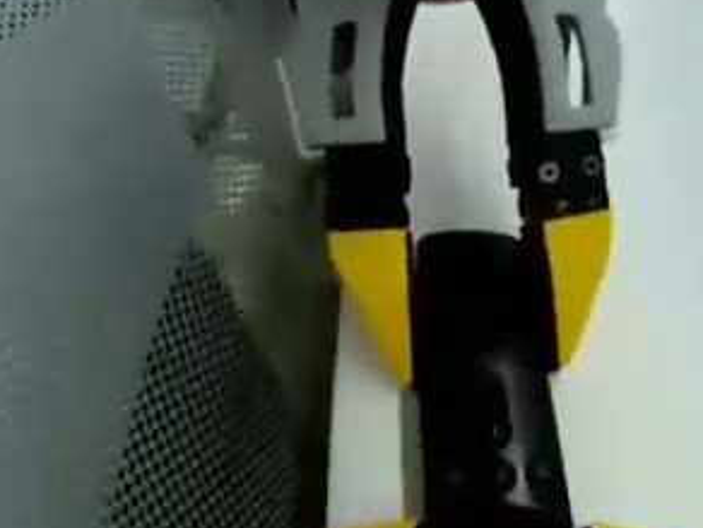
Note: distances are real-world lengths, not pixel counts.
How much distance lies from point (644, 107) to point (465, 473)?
0.21 meters

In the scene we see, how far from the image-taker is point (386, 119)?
0.412ft

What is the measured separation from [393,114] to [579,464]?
4.24 inches

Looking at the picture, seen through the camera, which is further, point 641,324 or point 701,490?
point 641,324

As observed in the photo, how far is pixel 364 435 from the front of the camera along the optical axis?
0.455 ft

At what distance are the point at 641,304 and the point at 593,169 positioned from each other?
6.2cm

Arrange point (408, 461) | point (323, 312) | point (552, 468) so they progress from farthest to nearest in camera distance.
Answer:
point (323, 312) → point (408, 461) → point (552, 468)

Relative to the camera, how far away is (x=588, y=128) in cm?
11.6

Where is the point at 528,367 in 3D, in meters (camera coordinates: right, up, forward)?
(0.045, -0.027, 0.124)

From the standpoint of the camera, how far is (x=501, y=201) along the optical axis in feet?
0.62

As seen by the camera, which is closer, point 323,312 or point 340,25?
point 340,25

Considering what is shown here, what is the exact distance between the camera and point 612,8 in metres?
0.31

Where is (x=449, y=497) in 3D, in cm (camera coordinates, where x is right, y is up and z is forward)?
(2.0, -5.3, 10.6)

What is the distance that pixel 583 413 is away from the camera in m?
0.13

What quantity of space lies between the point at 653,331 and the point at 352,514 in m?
0.11

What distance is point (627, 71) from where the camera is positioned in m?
0.25

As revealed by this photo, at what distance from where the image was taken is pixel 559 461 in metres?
0.11

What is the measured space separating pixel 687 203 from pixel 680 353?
0.07 metres

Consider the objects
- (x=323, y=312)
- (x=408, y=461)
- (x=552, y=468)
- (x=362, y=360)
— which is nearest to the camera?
(x=552, y=468)

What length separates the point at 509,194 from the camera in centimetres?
19.1

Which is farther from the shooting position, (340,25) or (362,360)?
(362,360)

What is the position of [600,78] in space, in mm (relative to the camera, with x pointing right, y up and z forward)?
(61, 49, 113)

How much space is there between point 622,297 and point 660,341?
2.1cm
